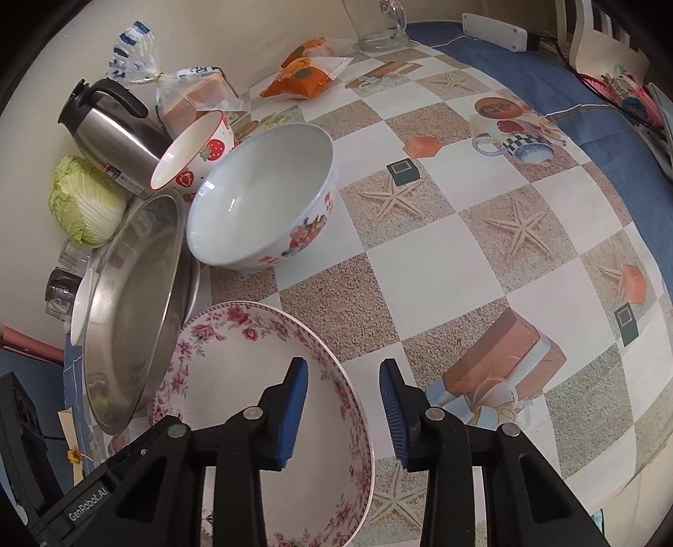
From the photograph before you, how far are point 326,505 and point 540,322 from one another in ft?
0.527

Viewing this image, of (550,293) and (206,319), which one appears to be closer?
(550,293)

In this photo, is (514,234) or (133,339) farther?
(133,339)

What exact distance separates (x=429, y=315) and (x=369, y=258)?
5.2 centimetres

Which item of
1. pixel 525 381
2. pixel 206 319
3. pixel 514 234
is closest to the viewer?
pixel 525 381

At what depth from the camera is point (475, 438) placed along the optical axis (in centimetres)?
6.7

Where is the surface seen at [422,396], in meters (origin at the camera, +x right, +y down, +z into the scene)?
(0.030, 0.036, 0.086)

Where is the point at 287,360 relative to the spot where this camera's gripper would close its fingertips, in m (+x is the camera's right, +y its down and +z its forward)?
(-0.035, 0.004, 0.027)

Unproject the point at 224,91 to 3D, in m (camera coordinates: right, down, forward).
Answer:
(-0.164, -0.288, 0.250)

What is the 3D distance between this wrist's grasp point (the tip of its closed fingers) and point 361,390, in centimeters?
2.1

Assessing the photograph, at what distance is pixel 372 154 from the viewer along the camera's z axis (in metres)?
0.186

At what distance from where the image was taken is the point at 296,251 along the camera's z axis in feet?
0.471

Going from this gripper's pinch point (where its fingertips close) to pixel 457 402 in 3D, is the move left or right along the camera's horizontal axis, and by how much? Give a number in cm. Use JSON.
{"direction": "right", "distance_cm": 6.0}

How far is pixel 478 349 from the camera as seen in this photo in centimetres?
12.3

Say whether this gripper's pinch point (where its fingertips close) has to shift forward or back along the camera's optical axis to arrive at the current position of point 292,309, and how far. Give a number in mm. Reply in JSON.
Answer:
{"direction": "forward", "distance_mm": 39}

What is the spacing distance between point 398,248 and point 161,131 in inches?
18.25

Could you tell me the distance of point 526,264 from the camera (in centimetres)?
12.3

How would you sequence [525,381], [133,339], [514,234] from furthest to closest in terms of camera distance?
[133,339], [514,234], [525,381]

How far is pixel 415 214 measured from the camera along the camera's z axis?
0.159 meters

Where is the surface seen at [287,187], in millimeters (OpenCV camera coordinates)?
(-41, -82, 180)

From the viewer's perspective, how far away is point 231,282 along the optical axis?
196mm

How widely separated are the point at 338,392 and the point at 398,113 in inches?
9.30

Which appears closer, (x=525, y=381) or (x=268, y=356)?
(x=525, y=381)

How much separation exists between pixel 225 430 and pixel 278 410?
20 mm

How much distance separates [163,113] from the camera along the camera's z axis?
8.80 inches

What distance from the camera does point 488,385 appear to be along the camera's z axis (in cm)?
11.5
